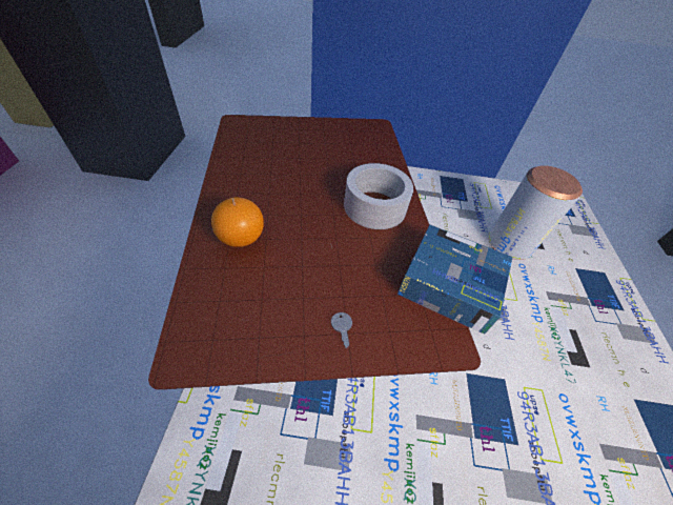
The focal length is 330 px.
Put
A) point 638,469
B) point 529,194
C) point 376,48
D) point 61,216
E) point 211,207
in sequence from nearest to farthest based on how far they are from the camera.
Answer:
point 638,469 < point 529,194 < point 211,207 < point 376,48 < point 61,216

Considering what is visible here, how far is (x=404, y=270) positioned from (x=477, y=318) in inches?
4.39

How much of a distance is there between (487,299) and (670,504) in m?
0.232

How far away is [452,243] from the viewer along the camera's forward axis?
1.408 ft

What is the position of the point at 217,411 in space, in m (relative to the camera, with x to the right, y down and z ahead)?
(-0.116, 0.155, 0.318)

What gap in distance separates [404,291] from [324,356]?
0.422ft

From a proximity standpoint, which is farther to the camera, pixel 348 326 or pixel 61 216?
pixel 61 216

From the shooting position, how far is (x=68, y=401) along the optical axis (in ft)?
3.159

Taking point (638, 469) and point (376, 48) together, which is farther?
point (376, 48)

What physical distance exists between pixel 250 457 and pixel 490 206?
50.1 centimetres

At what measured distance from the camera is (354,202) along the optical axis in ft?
1.572

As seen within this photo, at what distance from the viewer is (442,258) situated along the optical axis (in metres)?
0.411

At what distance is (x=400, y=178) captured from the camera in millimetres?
508

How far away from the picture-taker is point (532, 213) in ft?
1.359

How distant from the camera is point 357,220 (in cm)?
49.8

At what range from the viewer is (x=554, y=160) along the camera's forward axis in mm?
2045

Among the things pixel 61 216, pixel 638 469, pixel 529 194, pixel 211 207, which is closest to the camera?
pixel 638 469

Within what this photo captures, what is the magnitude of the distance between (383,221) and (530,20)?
0.618 meters

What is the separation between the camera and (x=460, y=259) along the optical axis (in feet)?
1.352

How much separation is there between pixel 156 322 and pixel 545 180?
1.205m

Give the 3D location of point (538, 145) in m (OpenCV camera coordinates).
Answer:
(1.333, -0.703, 2.149)

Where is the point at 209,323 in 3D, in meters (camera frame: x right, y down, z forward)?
(-0.146, 0.082, 0.376)
